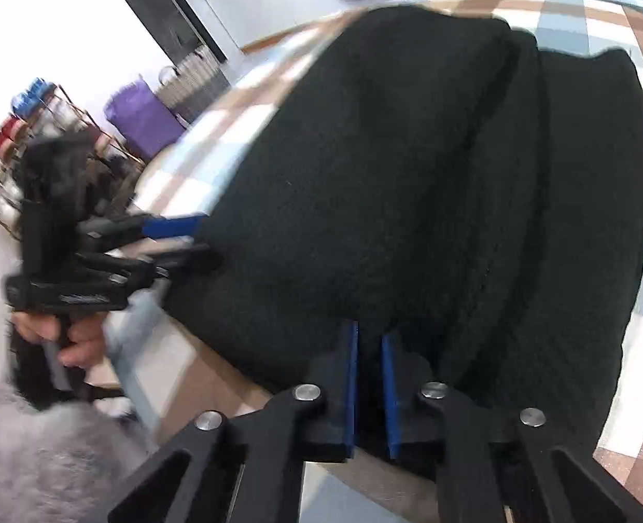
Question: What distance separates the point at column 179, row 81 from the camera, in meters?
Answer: 1.28 meters.

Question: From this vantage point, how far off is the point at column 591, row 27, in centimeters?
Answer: 20 centimeters.

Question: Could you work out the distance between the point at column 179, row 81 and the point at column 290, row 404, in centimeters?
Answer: 168 centimeters.

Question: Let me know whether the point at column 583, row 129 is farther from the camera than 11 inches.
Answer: No.

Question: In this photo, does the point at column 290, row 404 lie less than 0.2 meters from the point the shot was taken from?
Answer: Yes.

